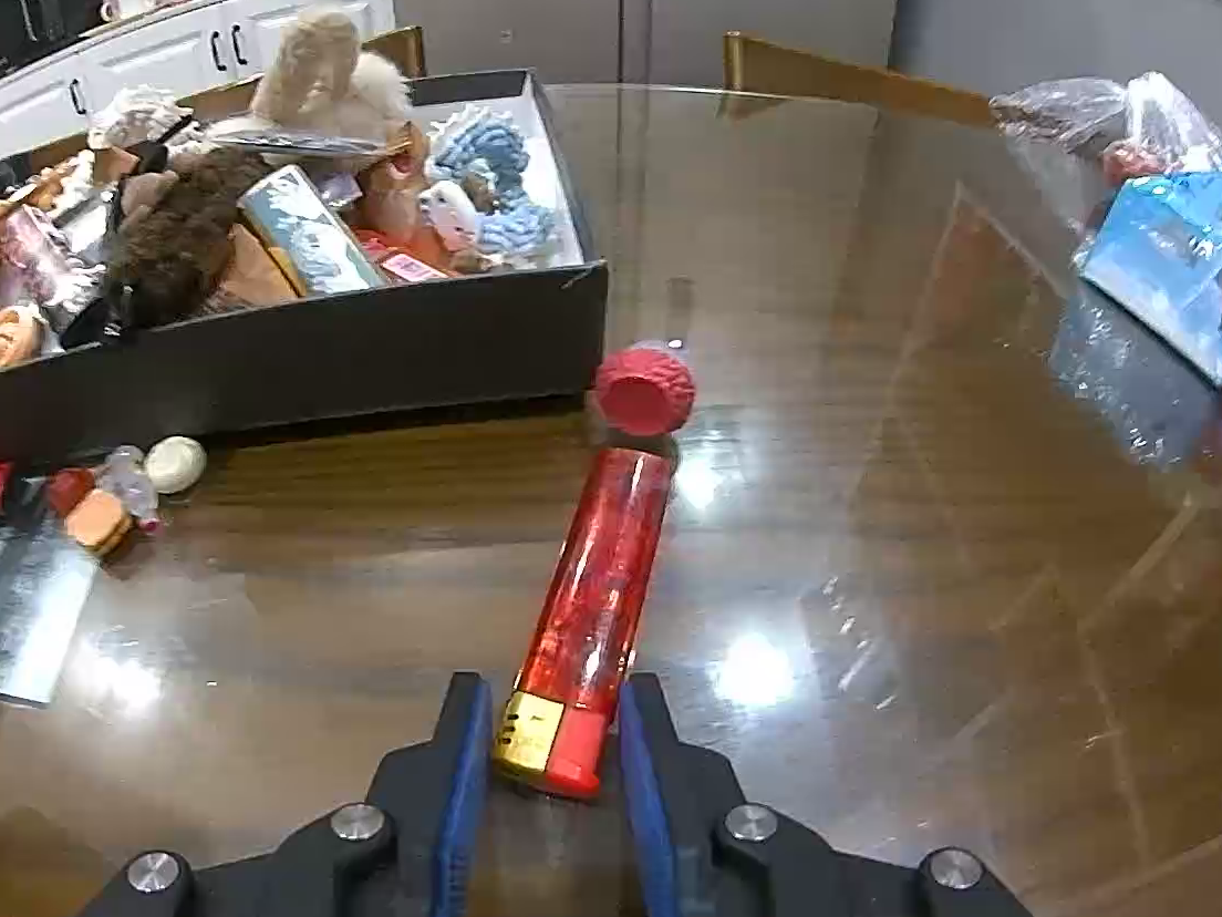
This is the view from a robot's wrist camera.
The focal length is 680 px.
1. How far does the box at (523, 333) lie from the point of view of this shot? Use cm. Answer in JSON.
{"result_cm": 16.6}
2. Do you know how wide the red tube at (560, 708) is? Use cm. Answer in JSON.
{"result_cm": 1.8}
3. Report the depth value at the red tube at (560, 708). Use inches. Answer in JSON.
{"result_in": 4.4}
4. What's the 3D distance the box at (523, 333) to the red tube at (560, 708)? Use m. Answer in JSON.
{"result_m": 0.095}
